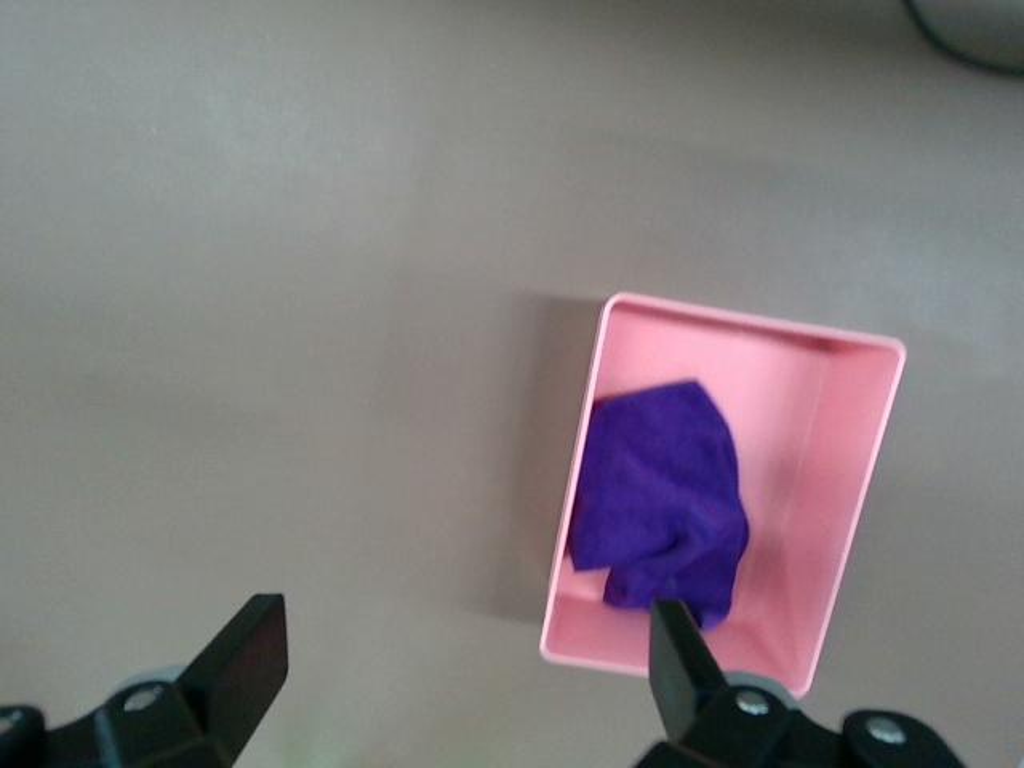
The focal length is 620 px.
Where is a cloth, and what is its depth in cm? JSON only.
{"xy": [660, 519], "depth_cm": 58.9}
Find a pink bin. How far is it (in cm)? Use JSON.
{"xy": [805, 392], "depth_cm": 59.2}
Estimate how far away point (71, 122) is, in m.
0.558
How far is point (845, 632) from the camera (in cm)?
63.6
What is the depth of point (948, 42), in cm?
53.0
